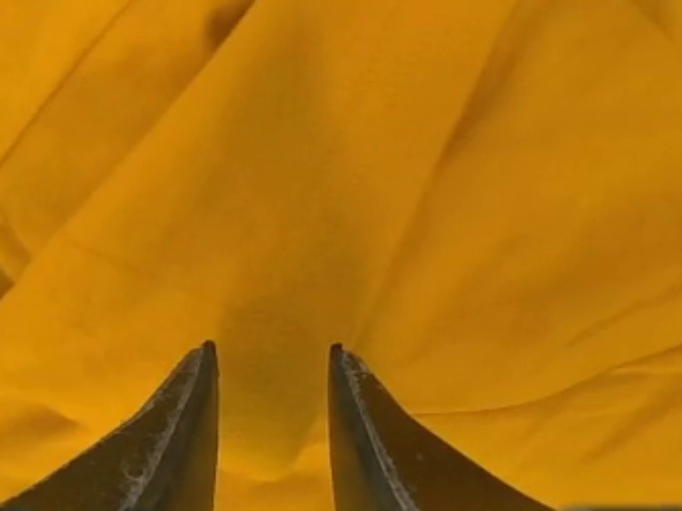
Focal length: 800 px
### Determine whether the gripper is lined up with the yellow cloth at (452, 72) to a tolerance of 22 mm.
a: Yes b: No
b

### Along the approach axis, how far is the yellow cloth ahead of the jaws?
a: 11 mm b: 60 mm c: 19 mm d: 34 mm
b

